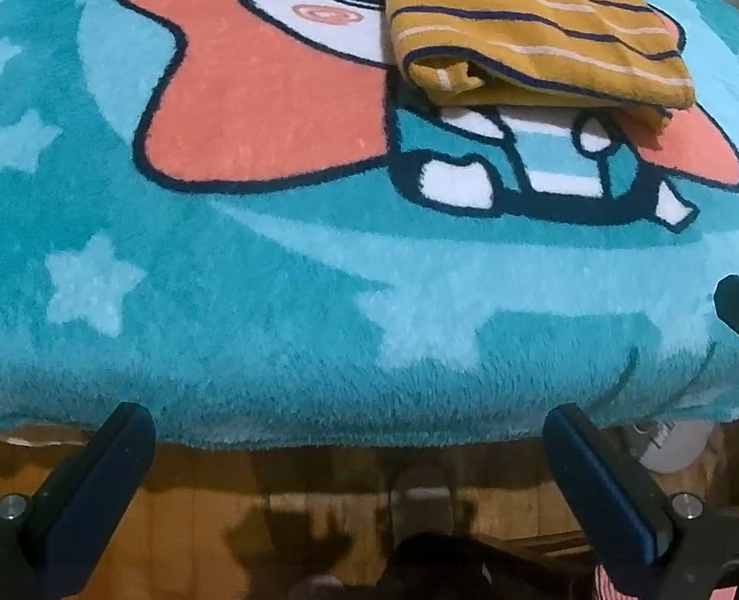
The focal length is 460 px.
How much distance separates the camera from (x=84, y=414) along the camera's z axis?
0.630 feet

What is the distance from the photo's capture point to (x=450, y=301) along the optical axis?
20.2 cm

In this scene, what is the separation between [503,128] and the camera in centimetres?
24.5

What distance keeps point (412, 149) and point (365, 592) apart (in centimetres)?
83.2

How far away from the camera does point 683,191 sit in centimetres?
25.4

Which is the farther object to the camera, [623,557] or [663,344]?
[663,344]

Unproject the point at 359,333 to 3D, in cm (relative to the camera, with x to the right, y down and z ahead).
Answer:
(-0.4, 1.4, 19.2)

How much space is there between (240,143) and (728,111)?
0.418m

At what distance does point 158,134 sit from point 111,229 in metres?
0.059

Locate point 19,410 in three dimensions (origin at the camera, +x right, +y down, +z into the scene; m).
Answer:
(-0.195, 0.066, 0.198)

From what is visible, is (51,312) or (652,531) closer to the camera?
(652,531)

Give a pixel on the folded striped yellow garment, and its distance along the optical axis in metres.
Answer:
(528, 18), 0.216 metres

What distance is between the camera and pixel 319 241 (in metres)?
0.204

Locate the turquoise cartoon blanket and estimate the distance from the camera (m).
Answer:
[71, 234], 0.189 m

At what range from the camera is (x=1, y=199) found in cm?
18.9

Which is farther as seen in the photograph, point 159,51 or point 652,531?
point 159,51

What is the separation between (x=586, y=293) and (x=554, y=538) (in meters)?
0.861

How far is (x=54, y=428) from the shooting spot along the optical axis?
0.228 meters

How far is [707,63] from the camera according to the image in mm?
324
